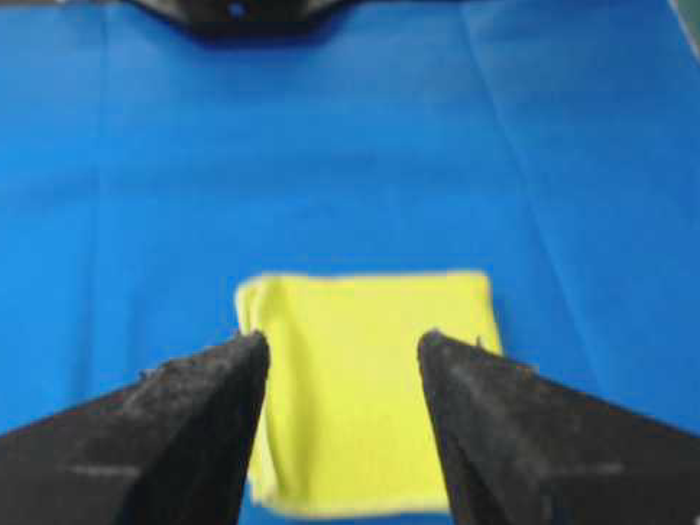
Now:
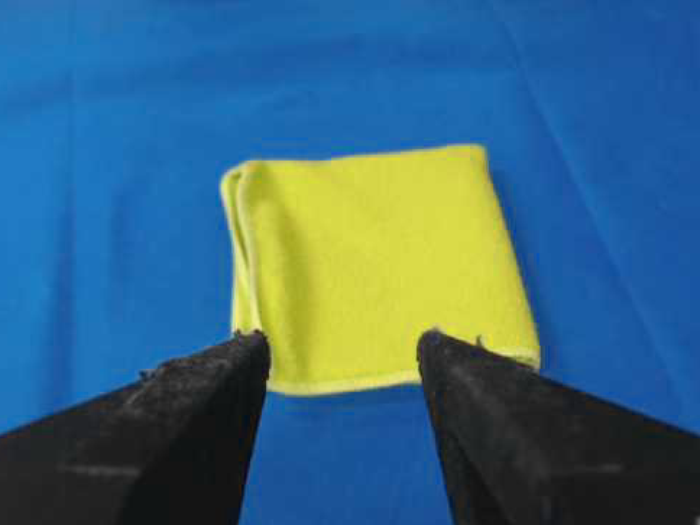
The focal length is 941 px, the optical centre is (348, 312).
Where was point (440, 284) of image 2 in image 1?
hidden
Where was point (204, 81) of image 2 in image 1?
[224, 185]
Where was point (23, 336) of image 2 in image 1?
hidden
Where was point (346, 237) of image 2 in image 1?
[352, 358]
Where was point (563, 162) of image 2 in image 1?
[561, 294]
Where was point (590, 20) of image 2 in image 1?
[593, 150]
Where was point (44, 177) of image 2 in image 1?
[65, 272]
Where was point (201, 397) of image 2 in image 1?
on the gripper
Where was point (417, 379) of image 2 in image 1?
[412, 508]
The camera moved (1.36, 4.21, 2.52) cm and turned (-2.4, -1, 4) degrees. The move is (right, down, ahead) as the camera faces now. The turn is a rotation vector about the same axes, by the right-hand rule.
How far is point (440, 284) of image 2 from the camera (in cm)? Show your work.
Match in image 1: hidden, so can't triangulate
Depth by eye ≈ 46.2 cm
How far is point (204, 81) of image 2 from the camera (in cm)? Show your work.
Match in image 1: (224, 185)
Lens distortion: small
With the camera's turn undone = (224, 185) rotated by (2.4, 1, -4) degrees = (230, 153)
Shift in y = 153 − 81 = 72 px
Pixels from centre = 153 − 312 = -159 px
Depth = (focal length × move down − pixels from centre × move ahead) ÷ shift = (941 × 4.21 − (-159) × 2.52) ÷ 72 = (3961.61 − (-400.68)) ÷ 72 = 4362.29 ÷ 72 = 60.6 cm
